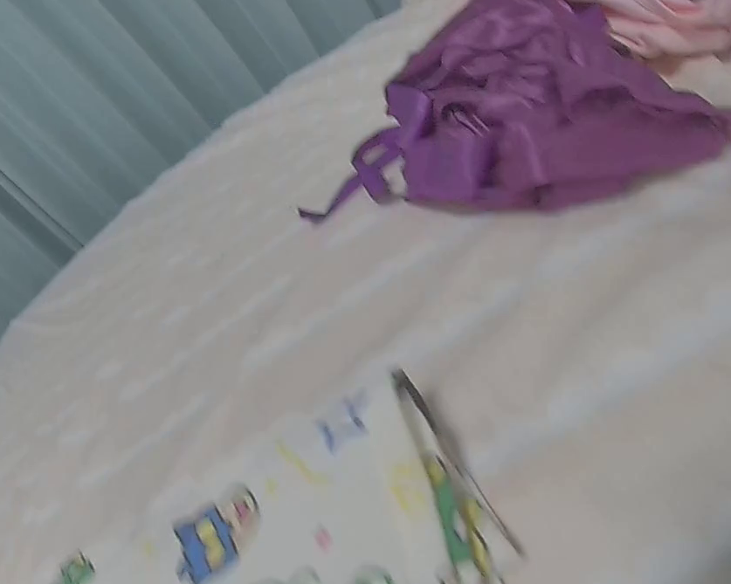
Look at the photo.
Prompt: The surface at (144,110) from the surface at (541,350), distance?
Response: roughly 147.1 centimetres

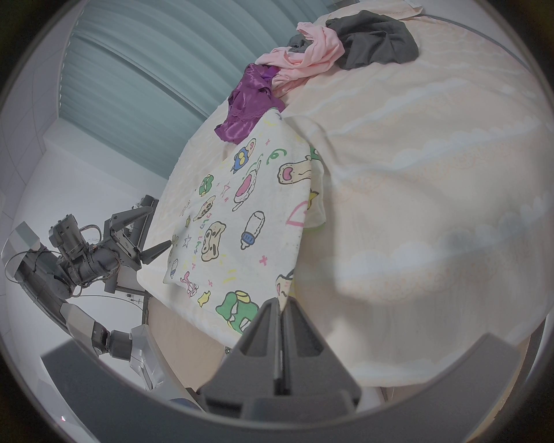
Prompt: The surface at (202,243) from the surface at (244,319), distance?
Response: roughly 10.9 centimetres

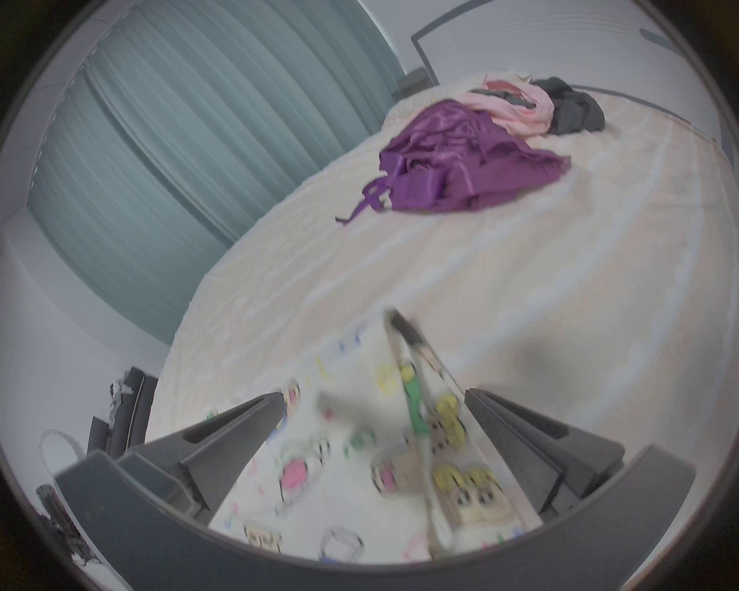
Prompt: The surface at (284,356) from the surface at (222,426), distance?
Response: roughly 16.7 centimetres

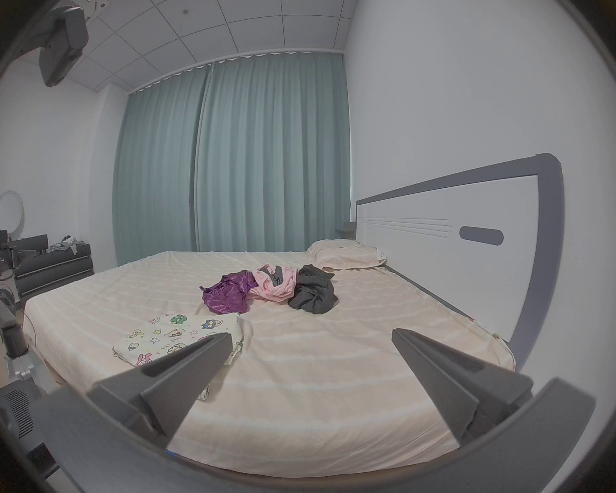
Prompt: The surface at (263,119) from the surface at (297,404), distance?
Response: roughly 223.1 centimetres

